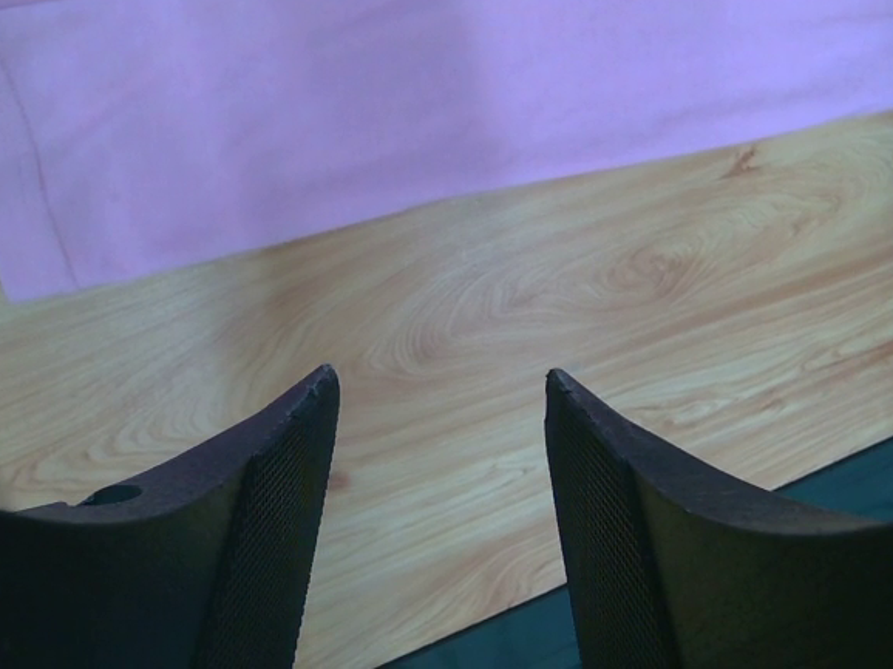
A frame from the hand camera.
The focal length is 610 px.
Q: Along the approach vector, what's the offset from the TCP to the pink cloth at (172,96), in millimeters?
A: About 132 mm
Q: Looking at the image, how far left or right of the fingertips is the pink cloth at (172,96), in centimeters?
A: Left: 10.7 cm
